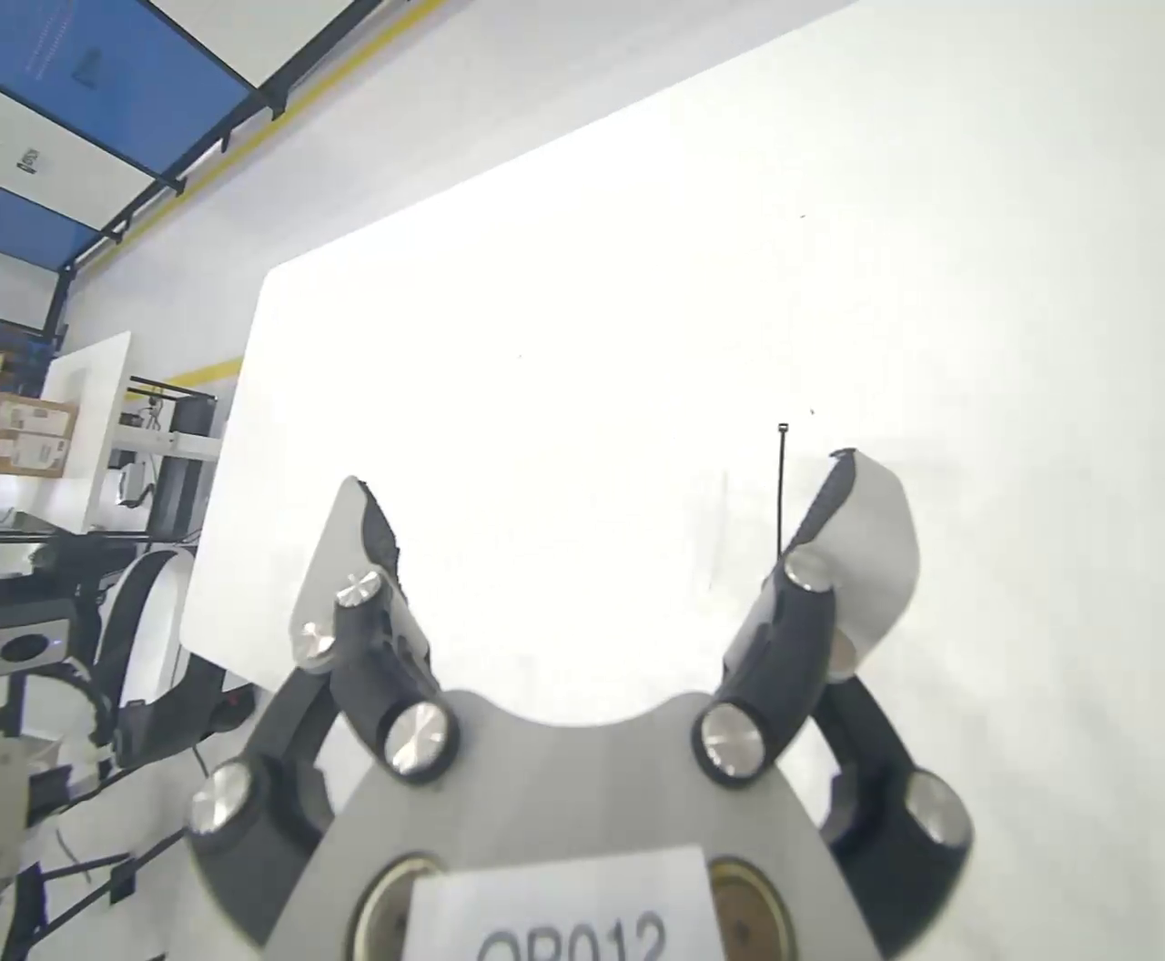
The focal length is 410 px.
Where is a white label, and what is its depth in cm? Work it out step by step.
Position in the image: (629, 905)
Edge pixels: (411, 903), (712, 903)
Size in pixels = 712 − 411 = 301 px
Physical size ≈ 3.5 cm
Depth = focal length × physical size / size in pixels = 410 × 3.5 / 301 = 4.8 cm
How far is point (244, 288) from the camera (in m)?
1.875
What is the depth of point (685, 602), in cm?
27.2
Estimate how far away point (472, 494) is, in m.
0.376
